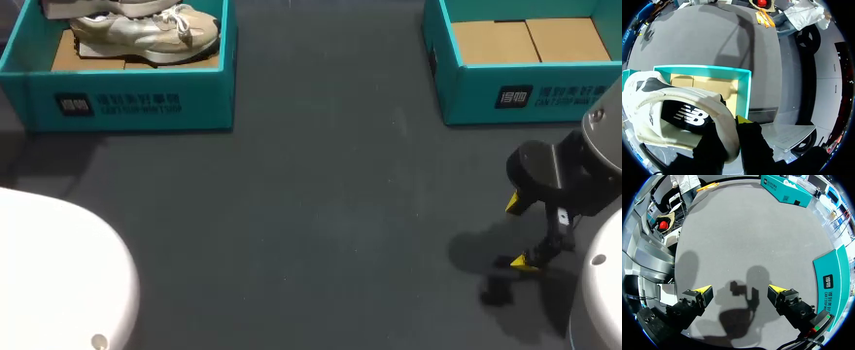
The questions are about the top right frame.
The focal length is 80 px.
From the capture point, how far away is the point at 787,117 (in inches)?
55.10

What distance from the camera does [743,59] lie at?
0.373m

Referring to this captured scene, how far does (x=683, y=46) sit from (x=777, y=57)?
1.872 feet

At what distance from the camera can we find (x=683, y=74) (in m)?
0.297

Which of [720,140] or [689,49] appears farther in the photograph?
[689,49]

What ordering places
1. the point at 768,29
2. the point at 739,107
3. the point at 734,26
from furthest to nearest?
the point at 768,29
the point at 734,26
the point at 739,107

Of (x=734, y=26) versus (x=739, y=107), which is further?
(x=734, y=26)

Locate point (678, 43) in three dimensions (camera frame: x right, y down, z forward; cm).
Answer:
(-33.0, -25.3, 29.6)

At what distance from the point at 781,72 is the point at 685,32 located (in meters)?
0.651

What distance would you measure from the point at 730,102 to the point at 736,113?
0.058 m

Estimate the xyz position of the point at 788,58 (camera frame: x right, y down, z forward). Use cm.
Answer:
(119.8, -65.9, 138.4)

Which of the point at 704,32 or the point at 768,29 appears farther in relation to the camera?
the point at 768,29

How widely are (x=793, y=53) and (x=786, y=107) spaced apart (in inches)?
53.44

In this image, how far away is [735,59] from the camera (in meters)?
0.364

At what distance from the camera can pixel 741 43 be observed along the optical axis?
0.369 metres

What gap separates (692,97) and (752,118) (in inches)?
14.99

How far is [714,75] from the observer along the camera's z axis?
0.292 metres

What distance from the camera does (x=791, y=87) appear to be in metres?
1.397

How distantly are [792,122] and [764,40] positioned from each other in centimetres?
212.2

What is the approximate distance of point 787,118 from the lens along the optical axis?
1.408 meters

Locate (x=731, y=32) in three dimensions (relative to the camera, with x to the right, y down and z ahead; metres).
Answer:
(-0.024, -0.309, 0.358)

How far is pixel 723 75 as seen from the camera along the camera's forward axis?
11.09 inches

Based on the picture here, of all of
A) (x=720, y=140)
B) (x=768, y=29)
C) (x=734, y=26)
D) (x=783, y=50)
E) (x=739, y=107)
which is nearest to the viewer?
(x=720, y=140)
